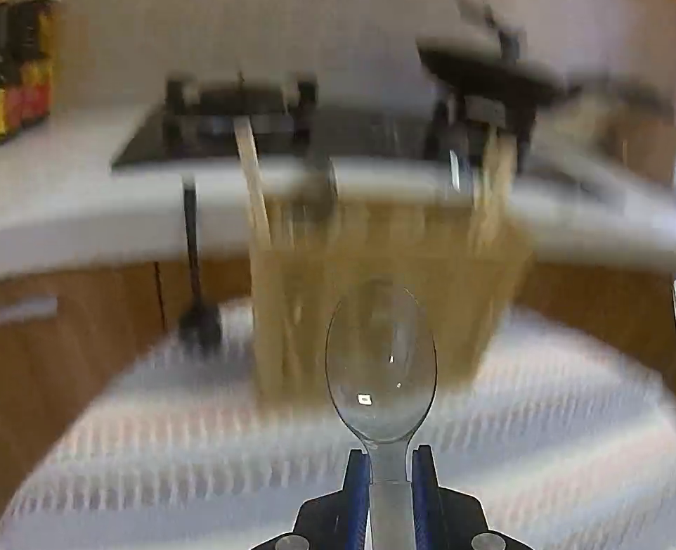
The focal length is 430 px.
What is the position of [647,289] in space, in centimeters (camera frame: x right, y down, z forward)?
(52.9, 0.2, 60.9)

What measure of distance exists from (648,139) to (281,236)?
43.64 inches

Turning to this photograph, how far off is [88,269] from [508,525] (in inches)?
15.61

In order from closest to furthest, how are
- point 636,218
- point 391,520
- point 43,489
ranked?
1. point 391,520
2. point 43,489
3. point 636,218

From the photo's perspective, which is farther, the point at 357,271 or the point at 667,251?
the point at 667,251

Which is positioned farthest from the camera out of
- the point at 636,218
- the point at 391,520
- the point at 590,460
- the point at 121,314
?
the point at 636,218

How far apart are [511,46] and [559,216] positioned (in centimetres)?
39.9

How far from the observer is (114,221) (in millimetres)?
321

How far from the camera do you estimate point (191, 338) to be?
1.087 ft

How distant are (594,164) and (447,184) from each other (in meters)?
0.647

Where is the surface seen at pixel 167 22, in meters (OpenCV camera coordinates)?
(-0.347, -0.513, 0.708)

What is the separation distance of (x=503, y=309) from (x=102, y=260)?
1.083 feet

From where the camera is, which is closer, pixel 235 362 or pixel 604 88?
pixel 235 362

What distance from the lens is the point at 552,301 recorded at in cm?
55.5

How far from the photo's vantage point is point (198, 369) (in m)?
0.324

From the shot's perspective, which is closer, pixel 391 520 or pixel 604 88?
pixel 391 520

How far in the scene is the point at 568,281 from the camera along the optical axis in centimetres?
54.1

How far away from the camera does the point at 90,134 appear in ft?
1.704

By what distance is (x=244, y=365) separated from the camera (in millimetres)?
334

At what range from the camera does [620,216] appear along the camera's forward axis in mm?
510

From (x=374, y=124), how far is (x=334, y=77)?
0.305 meters

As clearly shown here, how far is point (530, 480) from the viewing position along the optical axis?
262 mm

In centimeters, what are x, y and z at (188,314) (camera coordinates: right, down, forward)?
(-12.1, 2.8, 33.3)
